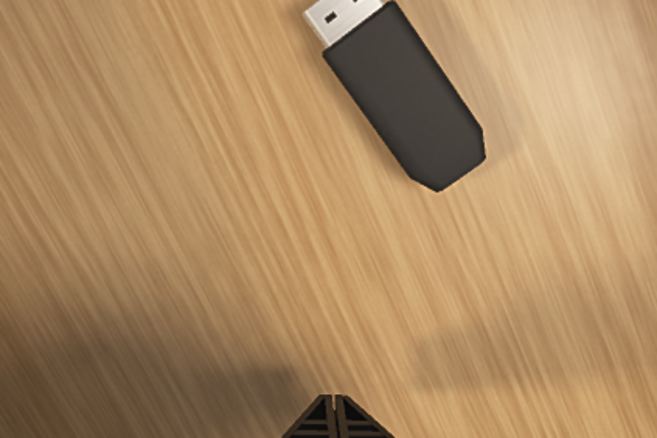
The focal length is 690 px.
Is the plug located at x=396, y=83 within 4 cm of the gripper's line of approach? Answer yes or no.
No.
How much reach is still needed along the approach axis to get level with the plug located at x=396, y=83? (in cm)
Close to 0.9 cm.
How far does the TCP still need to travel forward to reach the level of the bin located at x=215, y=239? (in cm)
2.0 cm or so.
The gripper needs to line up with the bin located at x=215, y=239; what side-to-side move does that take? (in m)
0.028 m to the left.
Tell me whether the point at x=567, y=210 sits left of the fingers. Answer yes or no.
No.
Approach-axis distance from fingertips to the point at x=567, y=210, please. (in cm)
2.0 cm in the pointing direction.
